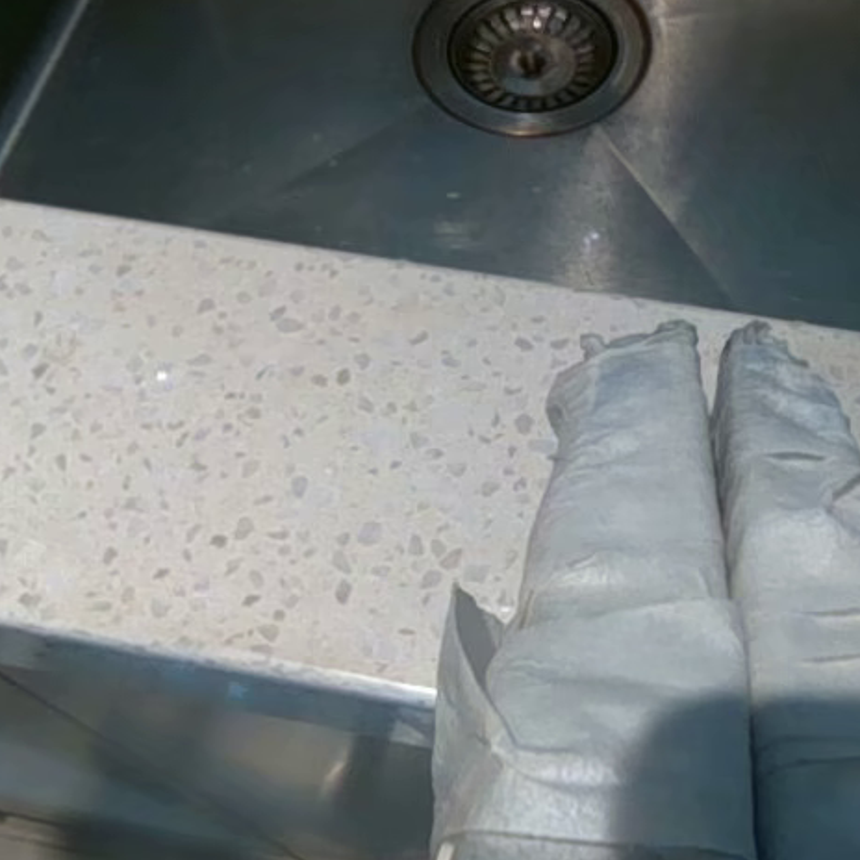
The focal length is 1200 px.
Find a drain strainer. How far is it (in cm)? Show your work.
Location: (534, 32)
Endpoints: (416, 48), (645, 48)
Size in pixels = 645 - 416 = 229 px
Real size ≈ 11.2 cm
Distance from the camera = focal length × real size / size in pixels = 1200 × 11.2 / 229 = 58.7 cm
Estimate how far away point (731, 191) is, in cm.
53.7
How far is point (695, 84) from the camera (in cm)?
56.5
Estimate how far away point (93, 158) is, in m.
0.566
